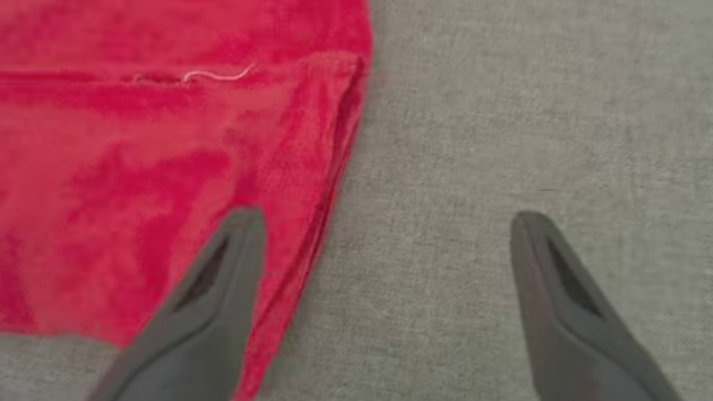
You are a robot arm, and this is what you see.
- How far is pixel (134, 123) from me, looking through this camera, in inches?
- Approximately 7.8 inches.
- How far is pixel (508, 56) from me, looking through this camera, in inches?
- Approximately 8.4 inches.
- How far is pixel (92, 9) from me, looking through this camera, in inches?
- Approximately 9.0 inches.
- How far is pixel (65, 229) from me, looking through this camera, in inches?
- Approximately 7.3 inches.
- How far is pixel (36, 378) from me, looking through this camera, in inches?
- Approximately 7.1 inches.
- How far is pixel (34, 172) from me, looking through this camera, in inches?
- Approximately 7.6 inches.
